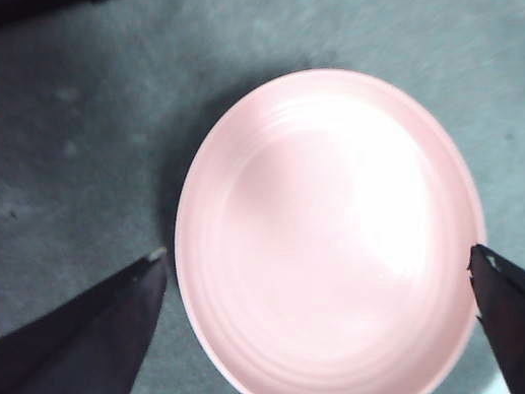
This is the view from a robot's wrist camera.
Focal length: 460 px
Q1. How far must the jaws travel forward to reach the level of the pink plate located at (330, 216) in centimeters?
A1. 16 cm

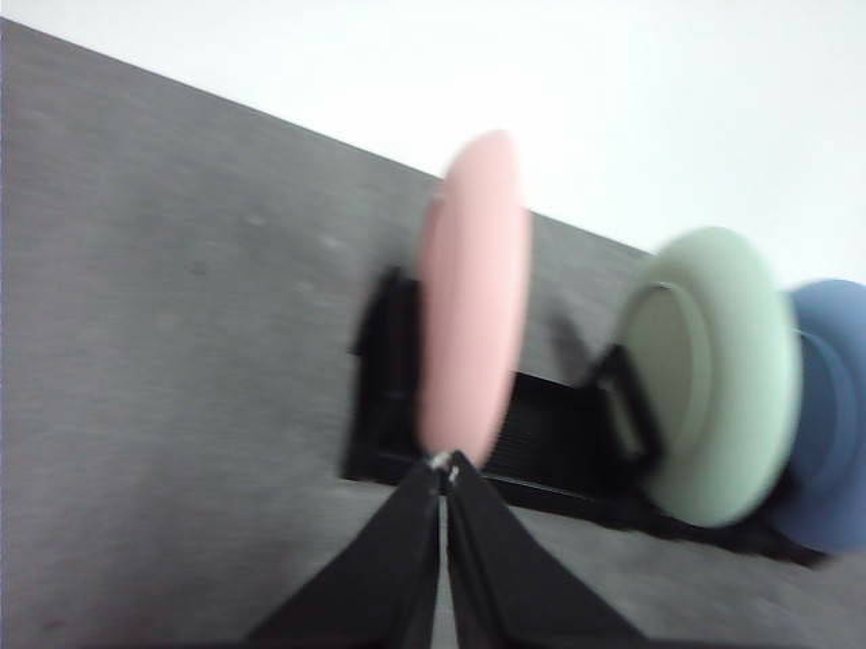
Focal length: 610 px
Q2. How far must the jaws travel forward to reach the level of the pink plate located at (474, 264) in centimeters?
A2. 16 cm

